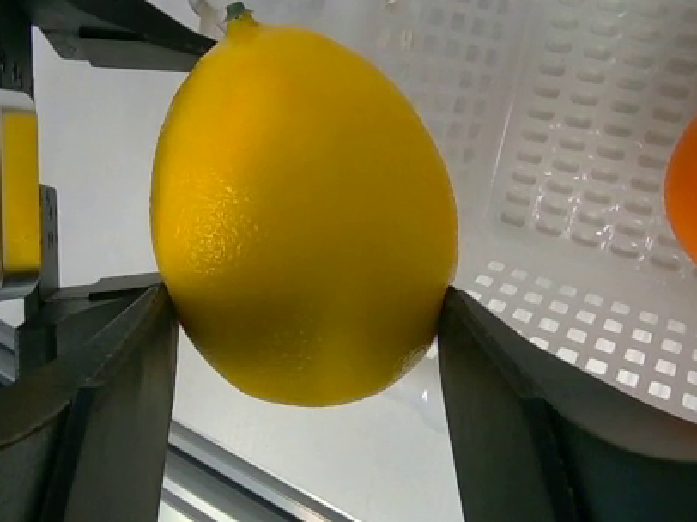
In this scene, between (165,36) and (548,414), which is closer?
(548,414)

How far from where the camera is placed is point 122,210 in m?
0.423

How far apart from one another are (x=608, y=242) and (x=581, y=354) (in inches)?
2.46

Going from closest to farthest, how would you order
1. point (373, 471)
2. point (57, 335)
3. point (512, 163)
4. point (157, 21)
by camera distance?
point (57, 335), point (157, 21), point (512, 163), point (373, 471)

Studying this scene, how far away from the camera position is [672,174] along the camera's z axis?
0.227m

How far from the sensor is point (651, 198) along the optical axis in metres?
0.275

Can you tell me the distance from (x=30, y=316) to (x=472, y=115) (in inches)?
7.54

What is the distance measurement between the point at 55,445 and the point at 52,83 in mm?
417

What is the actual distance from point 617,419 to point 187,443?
393mm

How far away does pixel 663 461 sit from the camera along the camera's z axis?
0.177 ft

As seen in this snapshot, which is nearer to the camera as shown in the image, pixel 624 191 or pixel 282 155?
pixel 282 155

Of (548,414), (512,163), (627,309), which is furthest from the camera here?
(512,163)

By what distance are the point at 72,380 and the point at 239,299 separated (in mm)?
41

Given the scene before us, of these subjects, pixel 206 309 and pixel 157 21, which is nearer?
pixel 206 309

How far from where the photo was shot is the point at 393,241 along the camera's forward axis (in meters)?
0.128

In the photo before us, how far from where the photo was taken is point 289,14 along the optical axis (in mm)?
339

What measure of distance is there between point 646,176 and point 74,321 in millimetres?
221

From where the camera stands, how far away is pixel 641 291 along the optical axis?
0.281 metres

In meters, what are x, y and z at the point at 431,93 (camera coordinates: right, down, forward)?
(0.032, -0.065, 0.258)

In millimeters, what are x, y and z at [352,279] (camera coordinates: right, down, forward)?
(1, 3, 127)

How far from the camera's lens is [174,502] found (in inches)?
17.63

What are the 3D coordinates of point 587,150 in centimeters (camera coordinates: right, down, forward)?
(10.0, -4.7, 28.3)

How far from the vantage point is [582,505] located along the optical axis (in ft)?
0.230
